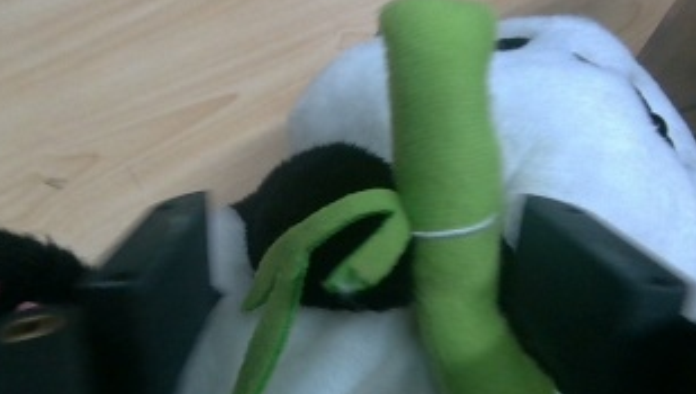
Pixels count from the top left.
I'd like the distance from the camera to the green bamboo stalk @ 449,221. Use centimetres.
About 8.4 cm

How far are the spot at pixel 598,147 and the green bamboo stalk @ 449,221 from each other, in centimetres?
About 5.1 cm

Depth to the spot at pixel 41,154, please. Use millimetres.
About 217 mm

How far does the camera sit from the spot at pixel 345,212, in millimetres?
About 85 mm

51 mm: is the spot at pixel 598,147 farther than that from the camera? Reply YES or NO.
YES

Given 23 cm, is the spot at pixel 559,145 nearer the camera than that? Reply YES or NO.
YES

